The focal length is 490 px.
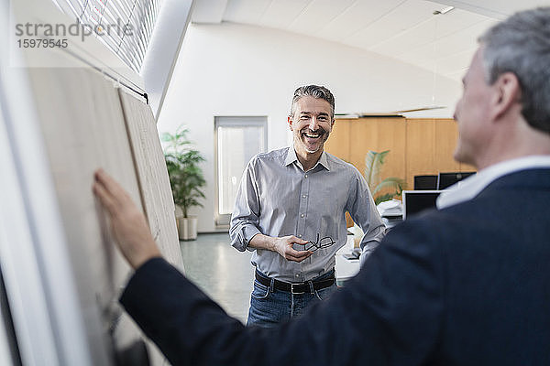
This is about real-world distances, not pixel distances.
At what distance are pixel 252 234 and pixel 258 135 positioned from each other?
26.4ft

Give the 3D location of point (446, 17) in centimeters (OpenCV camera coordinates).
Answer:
(263, -253, 751)

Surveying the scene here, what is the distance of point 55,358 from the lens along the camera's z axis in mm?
549

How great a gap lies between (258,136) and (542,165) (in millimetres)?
9589

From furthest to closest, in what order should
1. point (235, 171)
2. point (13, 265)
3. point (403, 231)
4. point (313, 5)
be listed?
point (235, 171)
point (313, 5)
point (403, 231)
point (13, 265)

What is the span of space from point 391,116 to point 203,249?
422cm

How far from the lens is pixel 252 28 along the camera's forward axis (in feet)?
32.4

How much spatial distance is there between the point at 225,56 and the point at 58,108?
9.59 m

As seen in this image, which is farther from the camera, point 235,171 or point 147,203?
point 235,171

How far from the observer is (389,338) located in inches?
26.0

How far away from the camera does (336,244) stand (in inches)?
93.8

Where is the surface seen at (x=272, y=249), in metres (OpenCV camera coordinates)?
(-0.01, 0.30, 2.20)

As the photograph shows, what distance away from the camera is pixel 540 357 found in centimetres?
71

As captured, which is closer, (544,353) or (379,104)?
(544,353)

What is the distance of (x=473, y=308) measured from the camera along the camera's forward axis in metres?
0.66

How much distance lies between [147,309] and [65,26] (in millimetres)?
430

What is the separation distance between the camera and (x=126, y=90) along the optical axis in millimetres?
1159

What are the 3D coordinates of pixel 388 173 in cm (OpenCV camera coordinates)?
(212, -18, 919)

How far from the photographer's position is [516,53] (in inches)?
29.0

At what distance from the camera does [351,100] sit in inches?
406

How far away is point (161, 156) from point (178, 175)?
8.03 m

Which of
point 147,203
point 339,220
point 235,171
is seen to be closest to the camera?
point 147,203
